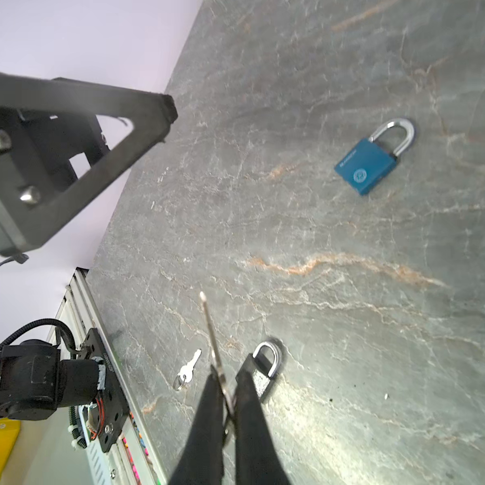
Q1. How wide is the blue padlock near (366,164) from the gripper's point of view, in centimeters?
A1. approximately 3.4 cm

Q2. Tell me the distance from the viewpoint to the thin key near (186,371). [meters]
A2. approximately 0.326 m

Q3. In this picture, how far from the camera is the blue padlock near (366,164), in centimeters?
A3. approximately 22.9 cm

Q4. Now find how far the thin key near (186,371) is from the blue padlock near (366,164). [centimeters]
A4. approximately 28.4 cm

